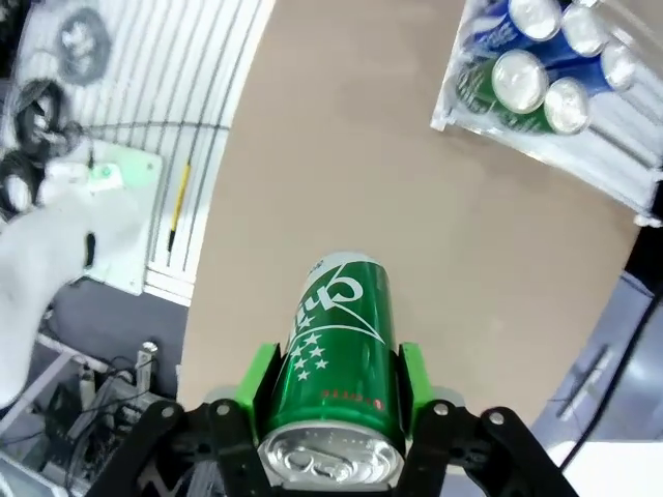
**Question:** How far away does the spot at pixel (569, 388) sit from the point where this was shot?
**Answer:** In this image, the depth of the spot at pixel (569, 388) is roughly 1640 mm.

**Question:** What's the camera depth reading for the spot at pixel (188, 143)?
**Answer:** The camera is separated from the spot at pixel (188, 143) by 534 mm.

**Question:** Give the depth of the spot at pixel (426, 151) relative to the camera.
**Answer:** The distance between the lens and the spot at pixel (426, 151) is 410 mm.

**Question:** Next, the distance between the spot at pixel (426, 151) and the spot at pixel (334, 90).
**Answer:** The 3D distance between the spot at pixel (426, 151) and the spot at pixel (334, 90) comes to 127 mm.

